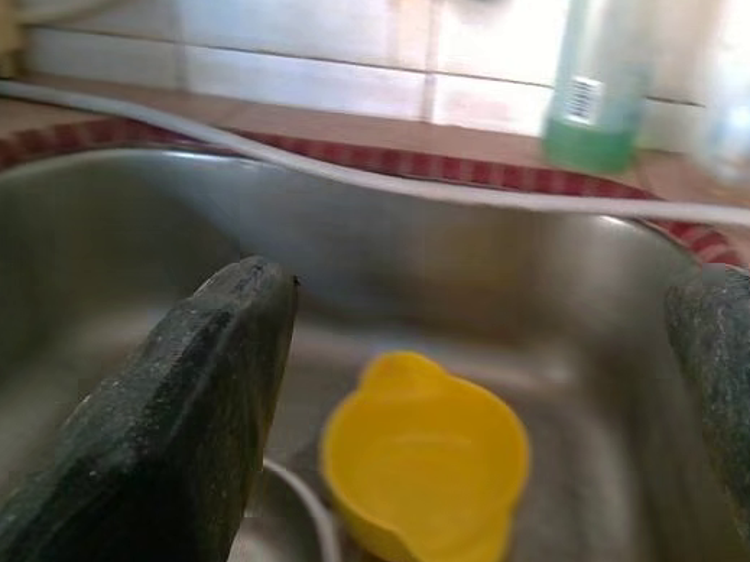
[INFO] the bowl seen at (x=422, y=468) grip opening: 10.7 cm.
